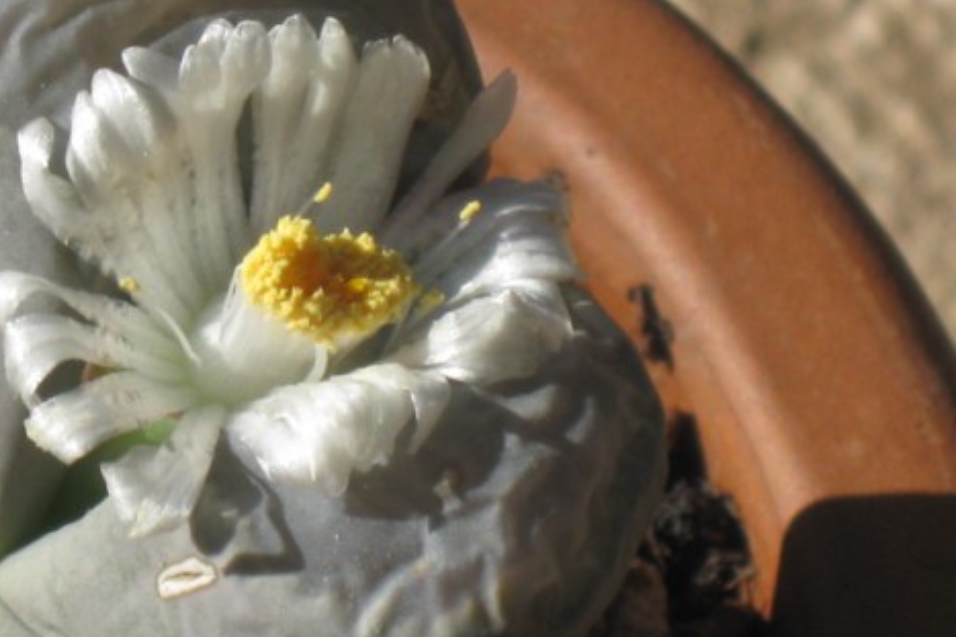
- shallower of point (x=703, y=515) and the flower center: flower center
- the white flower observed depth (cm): 12
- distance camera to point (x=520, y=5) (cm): 19
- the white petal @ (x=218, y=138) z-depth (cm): 13
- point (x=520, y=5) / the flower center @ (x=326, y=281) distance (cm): 7
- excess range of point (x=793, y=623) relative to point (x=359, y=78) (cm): 4
